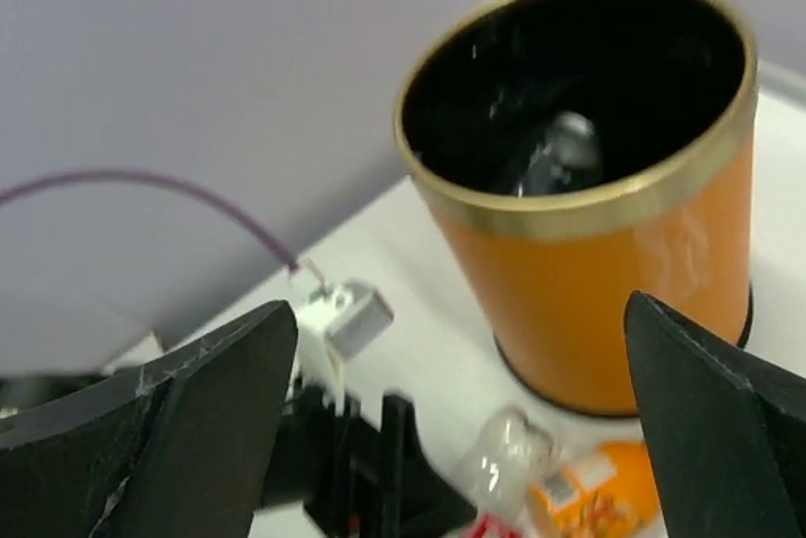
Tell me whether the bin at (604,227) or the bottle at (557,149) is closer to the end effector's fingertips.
bin
